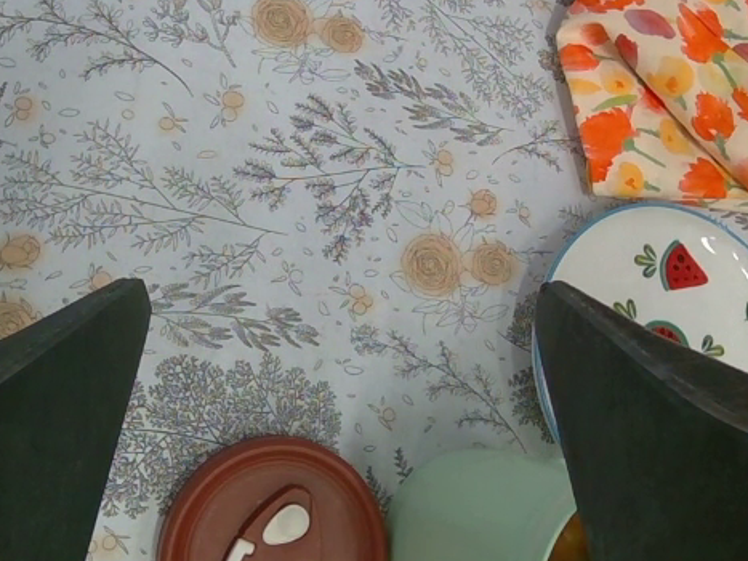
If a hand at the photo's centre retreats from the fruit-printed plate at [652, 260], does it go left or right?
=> Left.
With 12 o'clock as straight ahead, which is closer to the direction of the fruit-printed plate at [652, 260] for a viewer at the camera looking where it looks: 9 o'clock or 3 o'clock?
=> 3 o'clock.
